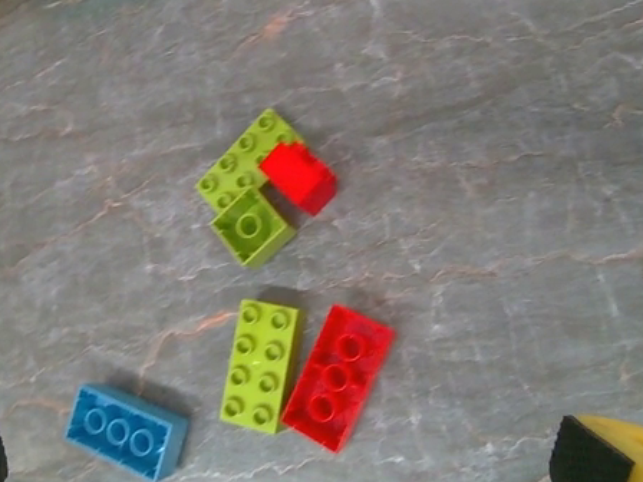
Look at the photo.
1. In this frame rotated by 180 degrees, is the red brick seen at column 339, row 376 to the right or left of the blue brick seen at column 128, row 432? Return JSON.
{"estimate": "left"}
2. Which appears later when sweeping across the photo from right to left, the blue brick seen at column 128, row 432 or the lime square? Return JSON.
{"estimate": "the blue brick"}
3. Which of the lime square or the red brick seen at column 339, row 376 sits with a smaller gap to the image's lower border? Return JSON.
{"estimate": "the red brick"}
